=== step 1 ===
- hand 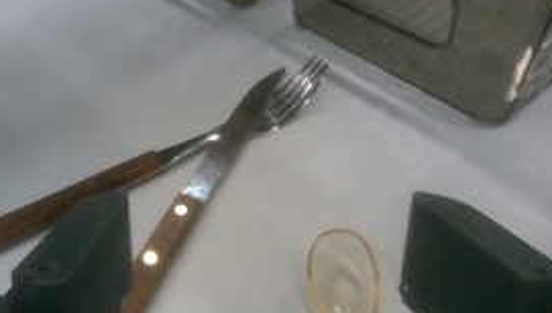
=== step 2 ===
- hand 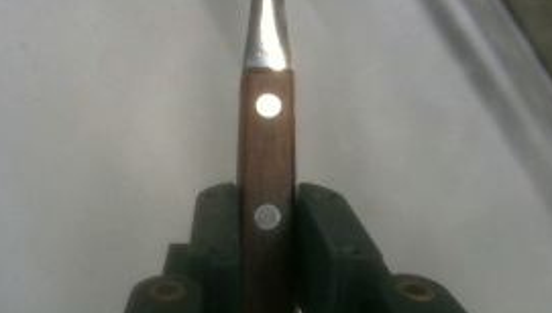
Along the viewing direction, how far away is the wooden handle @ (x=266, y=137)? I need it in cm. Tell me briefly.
The estimated depth of the wooden handle @ (x=266, y=137) from the camera is 8.9 cm.
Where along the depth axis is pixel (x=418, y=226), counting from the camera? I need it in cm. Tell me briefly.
The camera sees pixel (x=418, y=226) at a depth of 15.1 cm.
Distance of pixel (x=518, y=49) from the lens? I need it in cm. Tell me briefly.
Pixel (x=518, y=49) is at a depth of 16.8 cm.
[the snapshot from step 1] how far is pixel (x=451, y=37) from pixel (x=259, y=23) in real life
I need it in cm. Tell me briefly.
The vector from pixel (x=259, y=23) to pixel (x=451, y=37) has a length of 14.0 cm.
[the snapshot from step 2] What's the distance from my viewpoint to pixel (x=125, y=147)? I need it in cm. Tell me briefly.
The z-distance from the camera to pixel (x=125, y=147) is 14.9 cm.
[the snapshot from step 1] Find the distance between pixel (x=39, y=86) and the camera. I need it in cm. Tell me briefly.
Pixel (x=39, y=86) lies at roughly 29.5 cm from the camera.
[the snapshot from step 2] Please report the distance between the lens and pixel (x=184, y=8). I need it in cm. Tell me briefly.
From where the picture was taken, pixel (x=184, y=8) is about 16.3 cm away.
